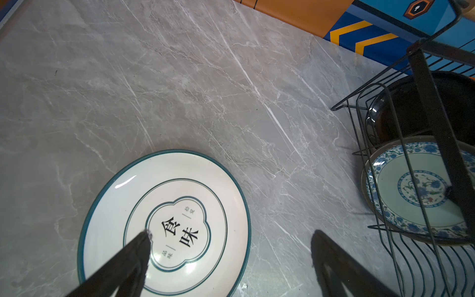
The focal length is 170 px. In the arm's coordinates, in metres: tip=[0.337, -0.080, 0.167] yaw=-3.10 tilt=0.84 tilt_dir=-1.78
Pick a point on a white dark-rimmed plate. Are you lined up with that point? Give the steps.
White dark-rimmed plate: at (174, 194)
Spot straight below the gripper: (203, 223)
Error right in the image ≈ -0.039 m
Error up in the image ≈ 0.033 m
Image right, in the arm's axes = (cos(yaw), sin(yaw)) = (cos(-3.10), sin(-3.10)) = (-0.999, -0.042)
Image up, in the arm's axes = (-sin(yaw), cos(yaw)) = (0.042, -0.999)
Move = error right × image right + error up × image up = -0.039 × (-0.999, -0.042) + 0.033 × (0.042, -0.999) = (0.040, -0.031) m
Target = tip + move = (0.337, -0.080) + (0.040, -0.031) = (0.377, -0.111) m
Length of the move = √(0.040² + (-0.031)²) = 0.051 m
Lined up (within 0.02 m)? 0.051 ≥ 0.02, so no
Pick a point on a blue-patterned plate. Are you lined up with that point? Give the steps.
Blue-patterned plate: at (401, 208)
Spot straight below the gripper: (203, 223)
Error right in the image ≈ 0.323 m
Error up in the image ≈ 0.013 m
Image right, in the arm's axes = (cos(yaw), sin(yaw)) = (cos(-3.10), sin(-3.10)) = (-0.999, -0.042)
Image up, in the arm's axes = (-sin(yaw), cos(yaw)) = (0.042, -0.999)
Move = error right × image right + error up × image up = 0.323 × (-0.999, -0.042) + 0.013 × (0.042, -0.999) = (-0.322, -0.027) m
Target = tip + move = (0.337, -0.080) + (-0.322, -0.027) = (0.015, -0.107) m
Length of the move = √((-0.322)² + (-0.027)²) = 0.323 m
Lined up (within 0.02 m)? 0.323 ≥ 0.02, so no
